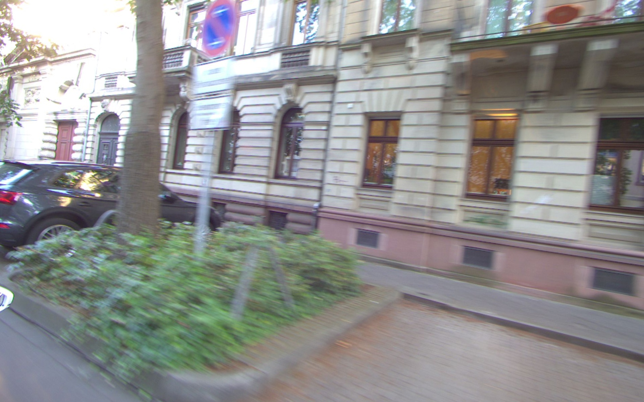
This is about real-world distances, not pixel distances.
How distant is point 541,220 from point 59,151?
2201 cm

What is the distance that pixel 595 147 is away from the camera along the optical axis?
6.61 m

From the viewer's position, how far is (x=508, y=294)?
6.63 meters

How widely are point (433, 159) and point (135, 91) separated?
6.08m

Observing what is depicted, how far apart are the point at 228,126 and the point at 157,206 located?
1.89 metres

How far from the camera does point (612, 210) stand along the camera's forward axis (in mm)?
6442

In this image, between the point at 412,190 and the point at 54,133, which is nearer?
the point at 412,190

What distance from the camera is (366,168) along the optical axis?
29.6 ft

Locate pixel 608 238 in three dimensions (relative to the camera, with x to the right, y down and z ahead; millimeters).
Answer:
(5462, 519, 6334)

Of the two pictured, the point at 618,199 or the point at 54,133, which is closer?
the point at 618,199

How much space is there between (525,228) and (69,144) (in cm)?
2061

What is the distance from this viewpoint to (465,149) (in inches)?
298

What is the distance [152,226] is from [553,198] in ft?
23.7

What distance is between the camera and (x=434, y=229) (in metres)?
7.72

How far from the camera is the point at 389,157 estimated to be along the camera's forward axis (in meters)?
12.8

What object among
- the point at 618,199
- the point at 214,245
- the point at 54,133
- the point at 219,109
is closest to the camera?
the point at 219,109

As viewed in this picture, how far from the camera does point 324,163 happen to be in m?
9.42

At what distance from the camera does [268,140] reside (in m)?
10.4

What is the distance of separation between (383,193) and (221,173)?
625cm

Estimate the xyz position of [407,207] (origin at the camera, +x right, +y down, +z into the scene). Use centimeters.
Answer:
(203, -6, 799)

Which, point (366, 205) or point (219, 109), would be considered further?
point (366, 205)

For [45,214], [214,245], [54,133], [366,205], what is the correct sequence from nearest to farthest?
[214,245]
[45,214]
[366,205]
[54,133]

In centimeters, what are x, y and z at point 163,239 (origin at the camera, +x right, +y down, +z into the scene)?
(-257, 46, 531)
